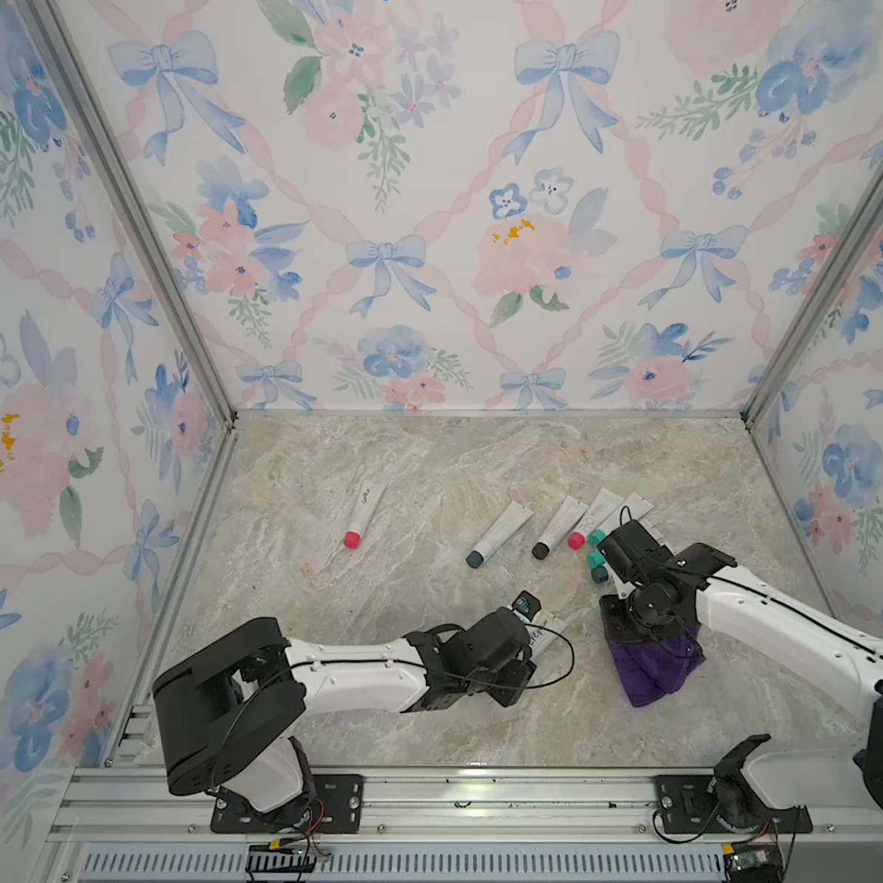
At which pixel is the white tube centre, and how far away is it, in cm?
(516, 514), 106.2 cm
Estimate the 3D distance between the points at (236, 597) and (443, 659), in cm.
47.9
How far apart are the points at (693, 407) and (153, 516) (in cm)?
114.6
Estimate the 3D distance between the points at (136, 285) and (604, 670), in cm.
100.8
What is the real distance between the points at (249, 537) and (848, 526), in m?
1.08
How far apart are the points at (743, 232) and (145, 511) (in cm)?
114.2
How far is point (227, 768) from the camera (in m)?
0.44
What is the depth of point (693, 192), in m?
0.90
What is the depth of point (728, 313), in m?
1.08
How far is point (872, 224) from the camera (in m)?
0.89
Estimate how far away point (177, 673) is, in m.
0.47
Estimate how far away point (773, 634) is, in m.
0.52
